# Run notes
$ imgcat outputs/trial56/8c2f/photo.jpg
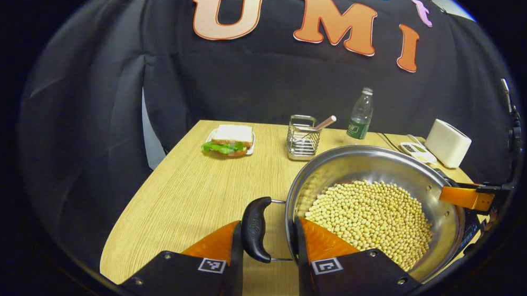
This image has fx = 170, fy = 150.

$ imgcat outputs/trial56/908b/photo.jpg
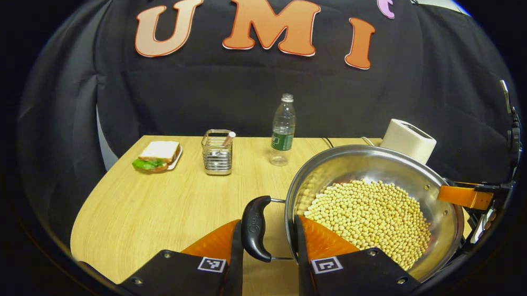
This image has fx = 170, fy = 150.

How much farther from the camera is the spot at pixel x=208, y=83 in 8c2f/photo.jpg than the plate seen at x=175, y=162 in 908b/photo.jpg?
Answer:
20.0 centimeters
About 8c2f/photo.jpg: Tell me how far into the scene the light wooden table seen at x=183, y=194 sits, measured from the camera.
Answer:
Roughly 31.0 centimeters
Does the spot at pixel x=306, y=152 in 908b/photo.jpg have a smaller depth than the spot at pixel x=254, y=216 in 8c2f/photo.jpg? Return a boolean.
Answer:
False
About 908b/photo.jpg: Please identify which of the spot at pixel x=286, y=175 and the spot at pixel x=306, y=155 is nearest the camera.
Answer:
The spot at pixel x=286, y=175
